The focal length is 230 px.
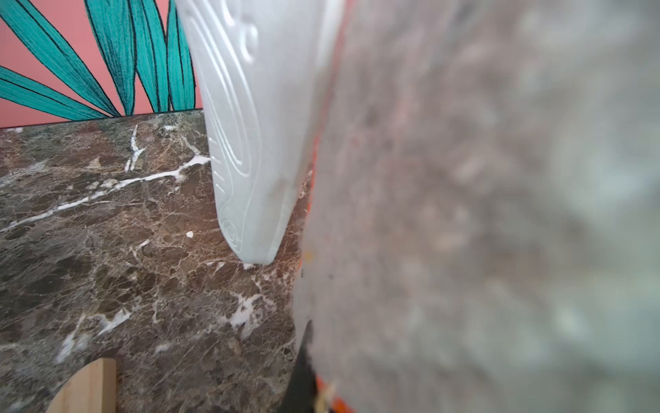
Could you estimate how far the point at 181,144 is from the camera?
0.870 feet

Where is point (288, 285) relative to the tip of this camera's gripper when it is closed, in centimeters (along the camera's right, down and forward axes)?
(-2.9, 1.4, 9.0)

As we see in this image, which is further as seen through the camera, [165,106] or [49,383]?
[165,106]

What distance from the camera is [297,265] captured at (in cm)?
19.4

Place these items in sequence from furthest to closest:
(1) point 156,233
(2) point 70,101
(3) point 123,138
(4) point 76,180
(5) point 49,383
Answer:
(2) point 70,101, (3) point 123,138, (4) point 76,180, (1) point 156,233, (5) point 49,383

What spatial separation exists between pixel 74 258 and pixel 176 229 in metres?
0.078

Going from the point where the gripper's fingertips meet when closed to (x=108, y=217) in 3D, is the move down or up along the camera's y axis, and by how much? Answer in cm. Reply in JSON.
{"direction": "up", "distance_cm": 3.5}

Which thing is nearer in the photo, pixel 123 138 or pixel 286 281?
pixel 286 281

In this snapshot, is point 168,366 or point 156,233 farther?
point 156,233

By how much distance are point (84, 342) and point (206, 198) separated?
12.6 cm

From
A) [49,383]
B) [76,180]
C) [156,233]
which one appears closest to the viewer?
[49,383]

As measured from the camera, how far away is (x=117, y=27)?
24.9 centimetres

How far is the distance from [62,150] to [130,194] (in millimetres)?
110

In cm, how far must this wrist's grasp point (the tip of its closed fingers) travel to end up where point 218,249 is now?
14.0

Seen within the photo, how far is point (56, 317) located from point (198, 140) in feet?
0.602

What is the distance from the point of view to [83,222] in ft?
0.685

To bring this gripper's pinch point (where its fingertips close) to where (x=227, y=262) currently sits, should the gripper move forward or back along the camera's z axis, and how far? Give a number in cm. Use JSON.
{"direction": "forward", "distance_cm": 9.9}

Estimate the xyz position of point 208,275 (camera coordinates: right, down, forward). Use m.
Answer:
(-0.094, 0.057, 0.188)

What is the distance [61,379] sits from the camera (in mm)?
149

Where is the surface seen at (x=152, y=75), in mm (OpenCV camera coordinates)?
(-216, -146, 290)

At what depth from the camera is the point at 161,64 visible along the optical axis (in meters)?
0.283

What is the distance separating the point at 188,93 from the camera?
1.037 feet

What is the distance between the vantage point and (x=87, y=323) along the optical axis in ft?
0.546

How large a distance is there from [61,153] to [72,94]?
0.087 meters

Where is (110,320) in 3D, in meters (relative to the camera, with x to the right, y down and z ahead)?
(-0.155, 0.082, 0.168)

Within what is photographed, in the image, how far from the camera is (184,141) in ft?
0.879

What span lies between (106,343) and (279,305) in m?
0.119
